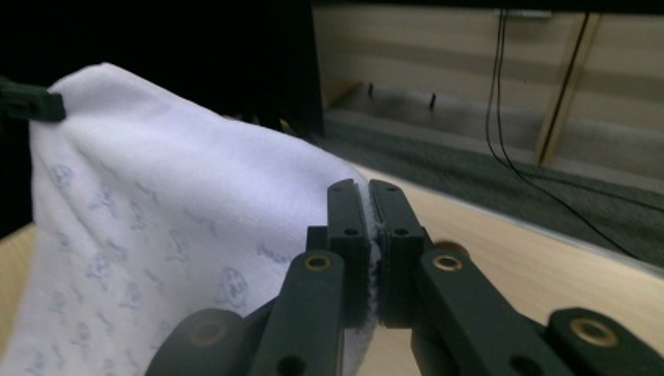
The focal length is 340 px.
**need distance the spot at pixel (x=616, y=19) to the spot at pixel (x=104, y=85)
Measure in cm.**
Close to 135.1 cm.

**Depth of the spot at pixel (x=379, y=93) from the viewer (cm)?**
The depth is 211.9 cm.

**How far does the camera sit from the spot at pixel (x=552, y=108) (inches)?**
It's 49.5 in away.

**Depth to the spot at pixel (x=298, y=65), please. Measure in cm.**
The camera is 141.8 cm from the spot at pixel (x=298, y=65).

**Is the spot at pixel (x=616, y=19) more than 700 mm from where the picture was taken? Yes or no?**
yes

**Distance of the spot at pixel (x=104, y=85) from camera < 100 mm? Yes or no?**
no

